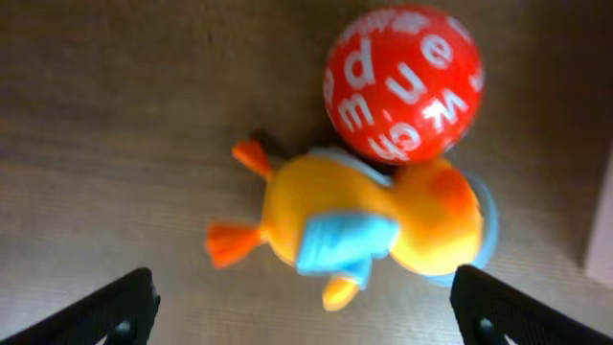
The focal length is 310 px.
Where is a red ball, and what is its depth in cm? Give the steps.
Pixel: (403, 78)
Endpoints: (326, 68), (479, 99)
Apparent span = √((479 - 326)² + (99 - 68)²) = 156 px
Real span ≈ 5.6 cm
Distance = focal length × real span / apparent span = 310 × 5.6 / 156 = 11.1 cm
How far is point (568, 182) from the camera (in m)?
0.180
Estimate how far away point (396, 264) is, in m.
0.174
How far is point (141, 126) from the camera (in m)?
0.158
